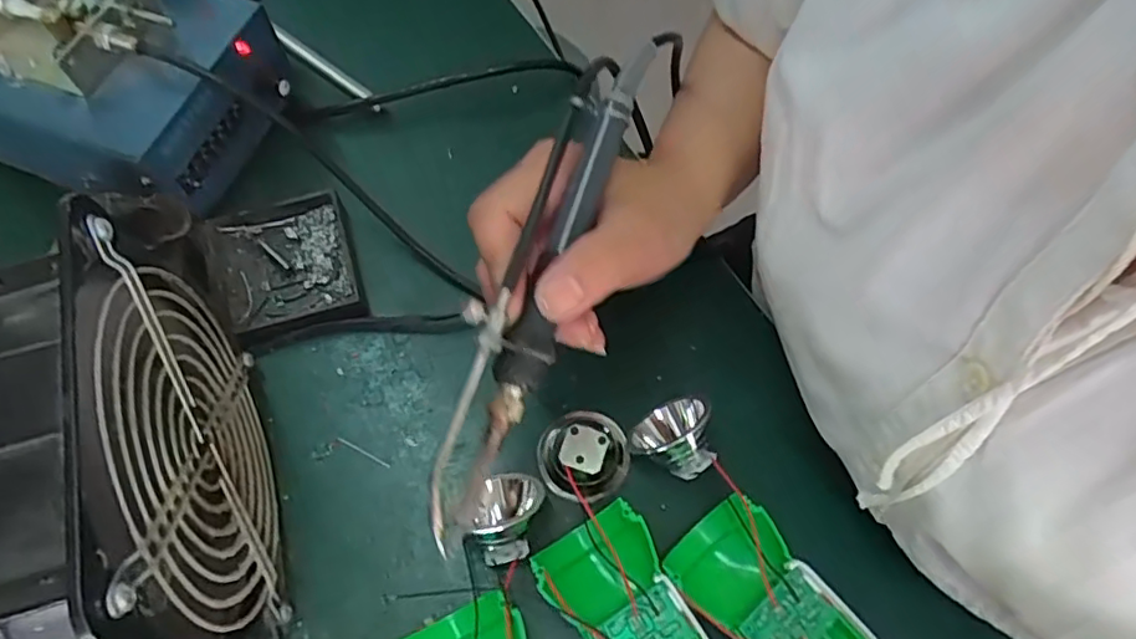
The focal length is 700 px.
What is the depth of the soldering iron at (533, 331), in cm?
26.3
